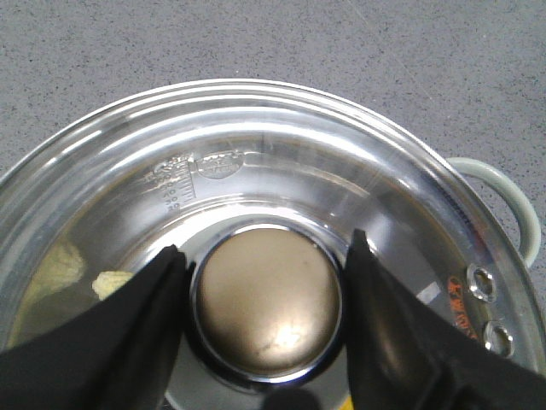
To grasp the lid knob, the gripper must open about 4 cm.
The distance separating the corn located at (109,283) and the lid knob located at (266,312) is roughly 14 cm.
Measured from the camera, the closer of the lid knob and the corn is the lid knob.
